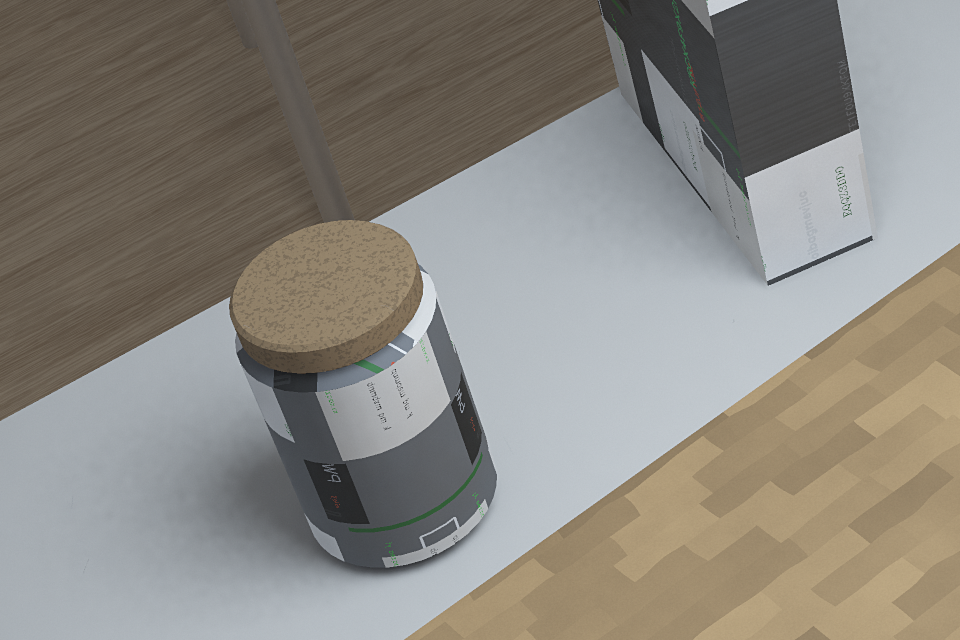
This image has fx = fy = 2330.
What's the z-distance of the point at [321, 368] from the camera? A rough figure will do. Tell me briefly.
From the viewpoint of this photo, the point at [321, 368] is 88 centimetres away.
How far from the camera would you say the jar at [363, 393] is? A rough figure will do. Tell me briefly.
The jar at [363, 393] lies at roughly 89 centimetres from the camera.
Along the viewing direction, how far away is the point at [123, 399]? A rough figure will do. Tell me briefly.
The point at [123, 399] is at a depth of 108 centimetres.
